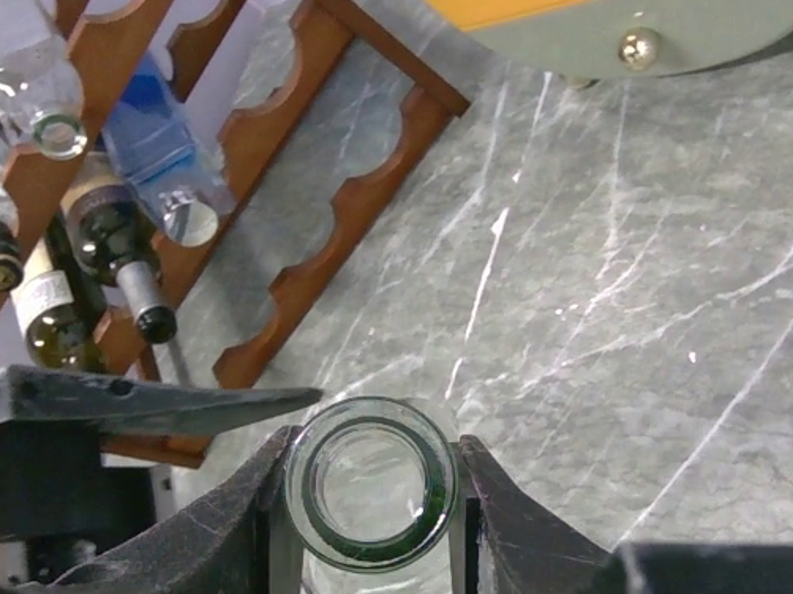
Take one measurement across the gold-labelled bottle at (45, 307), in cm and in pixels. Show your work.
Real size ~ 5.9 cm
Opposite edges: (18, 317), (87, 292)
Size in the image = sqrt((87 - 18)**2 + (317 - 292)**2) = 73 px
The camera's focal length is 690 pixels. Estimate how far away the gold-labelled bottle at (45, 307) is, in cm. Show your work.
Depth = focal length * real size / size in the image = 690 * 5.9 / 73 = 55.8 cm
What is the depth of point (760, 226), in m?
0.362
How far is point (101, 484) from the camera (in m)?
0.277
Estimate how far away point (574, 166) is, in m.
0.459
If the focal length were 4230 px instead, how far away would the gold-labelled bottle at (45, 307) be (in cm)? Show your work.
Depth = focal length * real size / size in the image = 4230 * 5.9 / 73 = 341.9 cm
